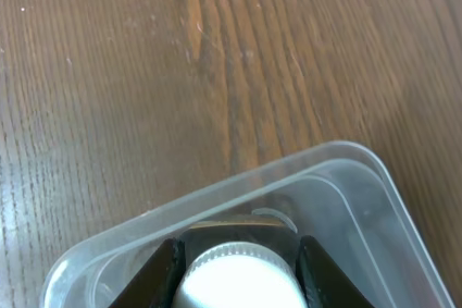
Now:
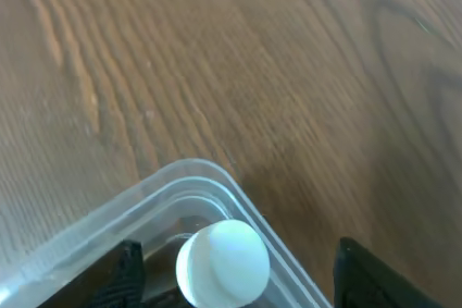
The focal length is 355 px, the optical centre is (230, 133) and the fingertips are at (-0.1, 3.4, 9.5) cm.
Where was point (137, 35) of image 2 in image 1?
out of view
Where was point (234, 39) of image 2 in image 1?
[345, 4]
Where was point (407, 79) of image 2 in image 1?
out of view
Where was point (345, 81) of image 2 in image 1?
[444, 74]
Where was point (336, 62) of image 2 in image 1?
[440, 54]
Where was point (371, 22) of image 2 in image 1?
out of view
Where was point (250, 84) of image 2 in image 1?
[352, 53]
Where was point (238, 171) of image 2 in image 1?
[323, 132]
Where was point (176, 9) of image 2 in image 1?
out of view
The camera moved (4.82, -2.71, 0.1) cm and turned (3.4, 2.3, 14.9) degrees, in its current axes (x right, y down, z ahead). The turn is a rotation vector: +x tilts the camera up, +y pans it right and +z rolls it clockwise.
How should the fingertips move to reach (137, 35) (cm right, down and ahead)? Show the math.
Match in image 1: out of view, so can't triangulate
Depth by eye ≈ 26.9 cm
Right of the camera = (x − centre x) × depth / focal length = (137 − 230) × 26.9 / 355 = -7.0 cm
Down from the camera = (y − centre y) × depth / focal length = (35 − 133) × 26.9 / 355 = -7.4 cm
From the fingertips = (right, down, depth) − fingertips = (-7.0, -7.4, 26.9) − (-0.1, 3.4, 9.5) = (-6.9, -10.8, 17.4) cm
Would the fingertips close on that exact spot? no
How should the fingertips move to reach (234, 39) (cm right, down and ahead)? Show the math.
Match in image 1: (345, 4)
Lens distortion: small
With the camera's turn undone = (345, 4) rotated by (-3.4, -2.3, -14.9) degrees = (294, 6)
Disparity in x = 294 − 234 = 60 px
Pixels from centre = 294 − 230 = 64 px
Depth = (focal length × move right − pixels from centre × move ahead) / disparity = (355 × 4.82 − 64 × 0.1) / 60 = (1711.1 − 6.4) / 60 = 1704.7 / 60 = 28.4 cm
Right of the camera = (x − centre x) × depth / focal length = (234 − 230) × 28.4 / 355 = 0.3 cm
Down from the camera = (y − centre y) × depth / focal length = (39 − 133) × 28.4 / 355 = -7.5 cm
From the fingertips = (right, down, depth) − fingertips = (0.3, -7.5, 28.4) − (-0.1, 3.4, 9.5) = (0.4, -10.9, 18.9) cm
Would the fingertips close on that exact spot? no
